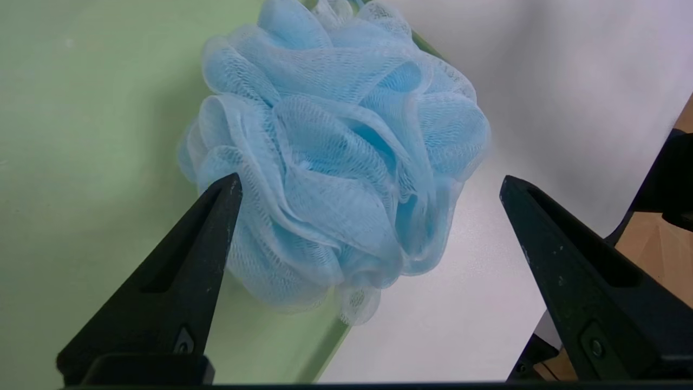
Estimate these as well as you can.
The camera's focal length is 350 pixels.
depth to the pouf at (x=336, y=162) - 12 cm
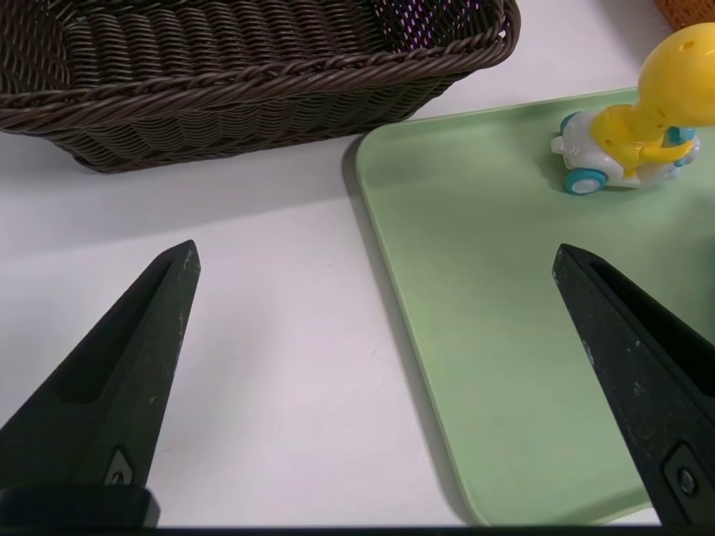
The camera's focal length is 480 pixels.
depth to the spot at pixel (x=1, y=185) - 30 cm
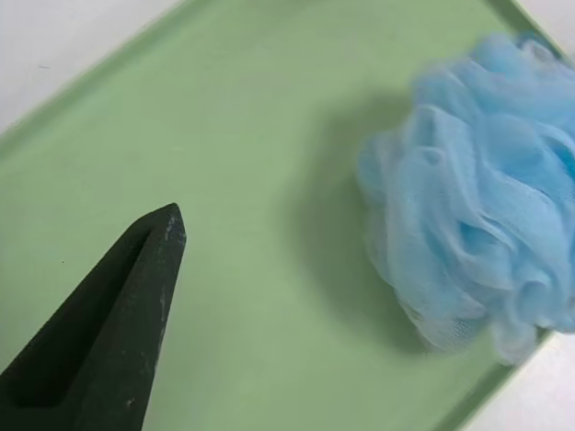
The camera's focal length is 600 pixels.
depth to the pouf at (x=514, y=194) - 22 cm
